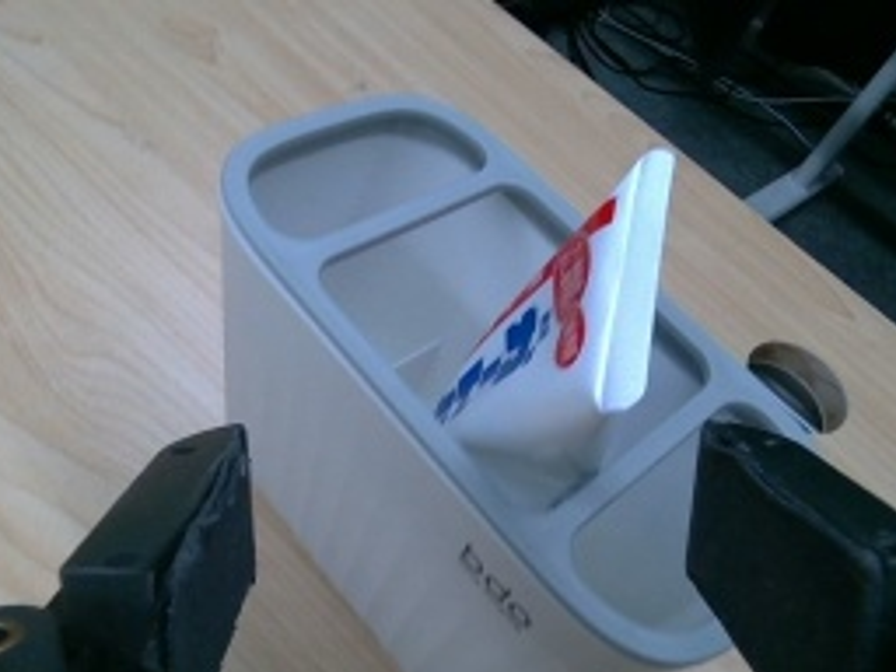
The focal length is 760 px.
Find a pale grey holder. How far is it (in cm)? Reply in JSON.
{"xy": [372, 474], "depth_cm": 17.3}
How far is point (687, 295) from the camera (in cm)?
35.8
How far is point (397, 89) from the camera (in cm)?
38.8
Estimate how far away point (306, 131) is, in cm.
18.8
